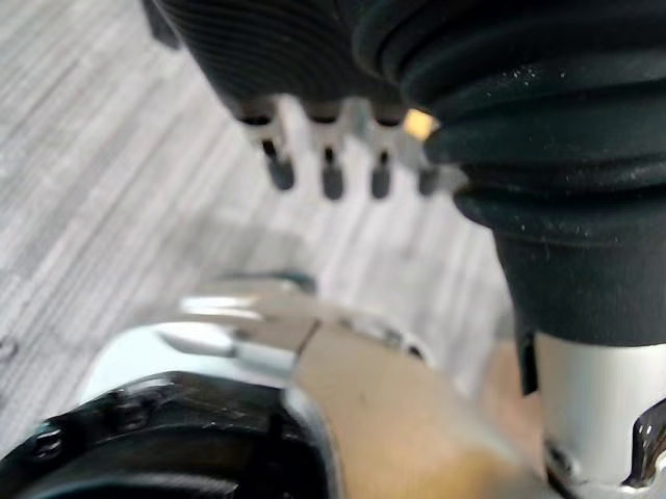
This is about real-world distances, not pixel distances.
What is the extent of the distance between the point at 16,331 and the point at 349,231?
536 mm

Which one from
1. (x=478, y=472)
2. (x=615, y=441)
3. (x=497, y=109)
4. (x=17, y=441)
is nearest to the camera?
(x=497, y=109)

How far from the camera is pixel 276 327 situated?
0.175 m

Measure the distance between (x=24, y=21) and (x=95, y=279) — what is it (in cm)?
46.3

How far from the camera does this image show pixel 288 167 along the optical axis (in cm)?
17.2

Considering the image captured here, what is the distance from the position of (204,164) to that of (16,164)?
0.271m

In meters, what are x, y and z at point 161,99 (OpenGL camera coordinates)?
(-0.318, 0.282, -0.563)

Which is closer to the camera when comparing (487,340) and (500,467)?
(500,467)

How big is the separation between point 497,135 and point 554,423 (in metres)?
0.077

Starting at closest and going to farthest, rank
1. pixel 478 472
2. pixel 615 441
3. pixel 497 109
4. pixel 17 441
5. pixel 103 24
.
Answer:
pixel 497 109, pixel 615 441, pixel 478 472, pixel 17 441, pixel 103 24

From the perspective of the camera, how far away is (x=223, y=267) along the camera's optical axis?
54.7 cm

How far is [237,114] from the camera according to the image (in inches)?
4.46

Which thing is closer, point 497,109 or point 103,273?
point 497,109

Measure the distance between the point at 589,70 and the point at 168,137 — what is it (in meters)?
0.641

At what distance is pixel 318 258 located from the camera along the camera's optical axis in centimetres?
59.8

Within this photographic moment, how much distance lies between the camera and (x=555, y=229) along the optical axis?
5.0cm

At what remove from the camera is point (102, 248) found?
502mm

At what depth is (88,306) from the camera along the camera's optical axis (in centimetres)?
48.5

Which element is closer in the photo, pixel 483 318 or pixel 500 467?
pixel 500 467

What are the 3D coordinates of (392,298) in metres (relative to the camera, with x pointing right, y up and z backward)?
(0.102, -0.080, -0.630)

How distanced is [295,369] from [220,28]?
13.2 centimetres

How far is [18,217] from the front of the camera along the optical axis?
1.565 feet

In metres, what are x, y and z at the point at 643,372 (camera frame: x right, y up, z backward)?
(0.056, -0.021, -0.059)
